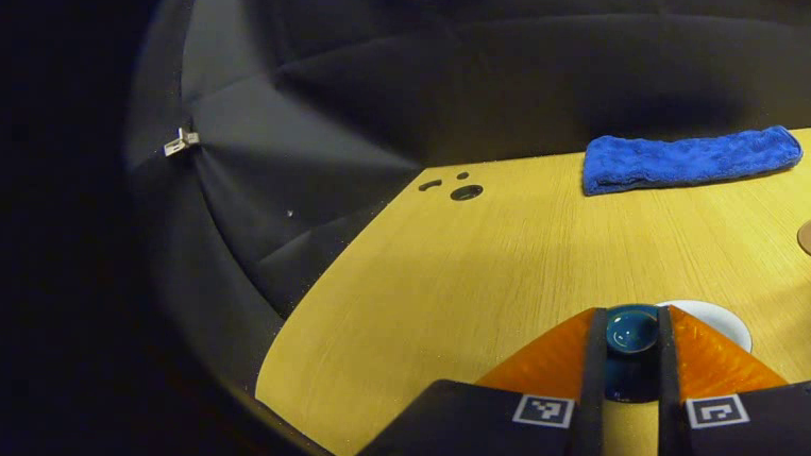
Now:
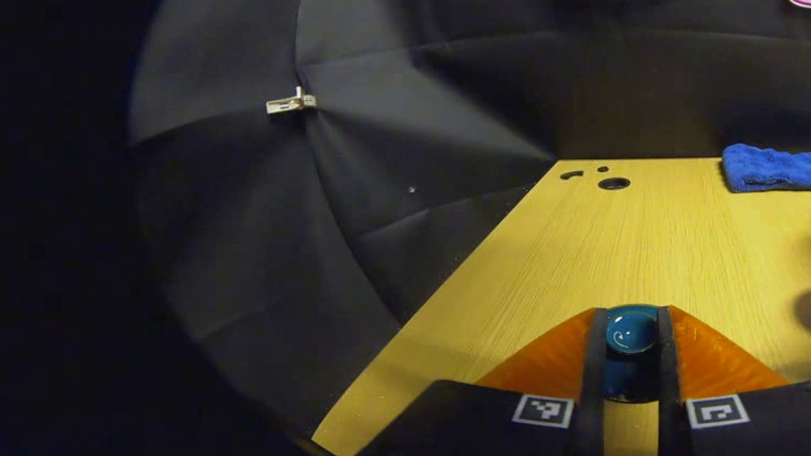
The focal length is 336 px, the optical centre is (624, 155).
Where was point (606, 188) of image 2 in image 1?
[457, 198]
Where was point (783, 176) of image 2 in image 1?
[643, 174]
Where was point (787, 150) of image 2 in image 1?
[661, 138]
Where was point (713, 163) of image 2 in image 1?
[575, 160]
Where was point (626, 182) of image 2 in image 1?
[479, 190]
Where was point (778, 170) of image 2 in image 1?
[639, 166]
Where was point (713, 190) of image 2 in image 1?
[567, 194]
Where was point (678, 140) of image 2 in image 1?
[543, 137]
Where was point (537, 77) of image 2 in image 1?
[381, 86]
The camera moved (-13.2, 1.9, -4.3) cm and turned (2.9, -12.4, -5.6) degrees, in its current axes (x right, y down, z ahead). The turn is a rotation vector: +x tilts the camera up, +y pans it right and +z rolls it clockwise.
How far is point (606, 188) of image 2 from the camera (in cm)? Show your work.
Same point in image 1: (457, 198)
Lens distortion: too large to triangulate
Depth by eye ~ 55.9 cm
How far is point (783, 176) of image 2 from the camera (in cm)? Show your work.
Same point in image 1: (643, 174)
Lens distortion: too large to triangulate
Depth by eye ~ 50.4 cm
